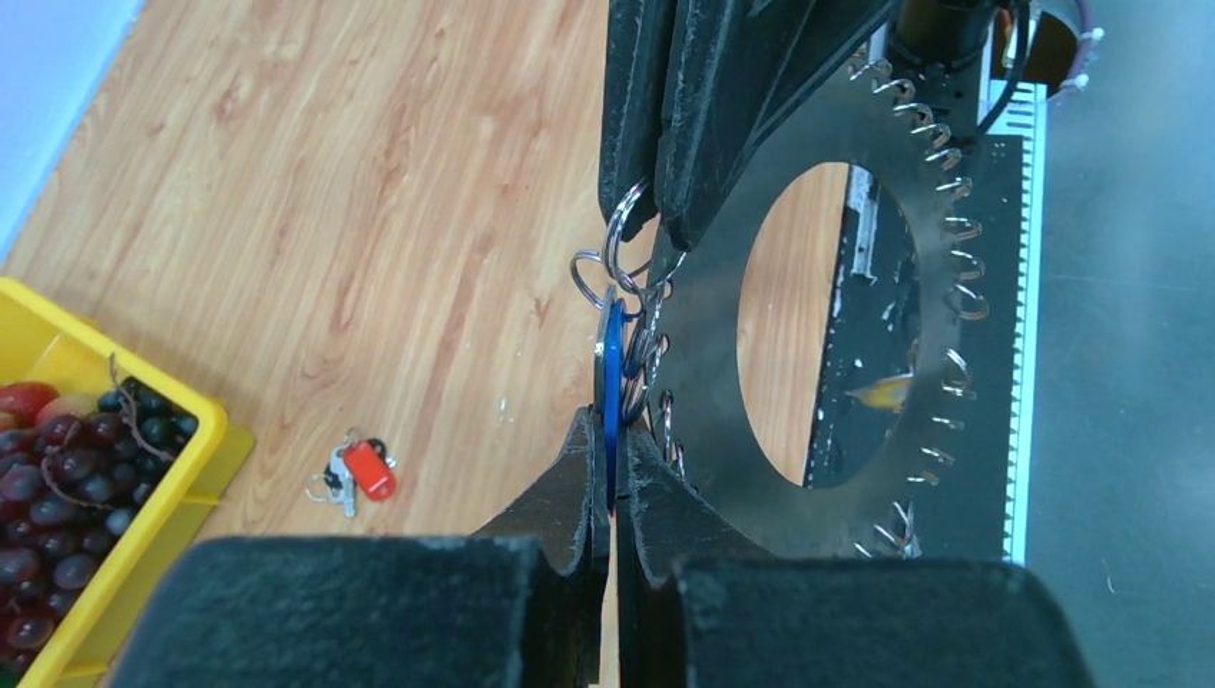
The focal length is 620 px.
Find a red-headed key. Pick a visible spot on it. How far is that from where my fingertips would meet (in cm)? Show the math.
Where the fingertips would meet: pixel (612, 422), depth ≈ 14.9 cm
Red-headed key: pixel (373, 476), depth ≈ 43.2 cm
Forward = object depth − fingertip depth = 43.2 − 14.9 = 28.3 cm
Right of the fingertips ≈ -17.0 cm
Down from the fingertips ≈ 7.1 cm
Total distance = √(forward² + right² + down²) = √(28.3² + (-17.0)² + 7.1²) = 33.8 cm
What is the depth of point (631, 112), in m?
0.102
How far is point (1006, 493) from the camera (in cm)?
37.7
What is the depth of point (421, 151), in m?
0.522
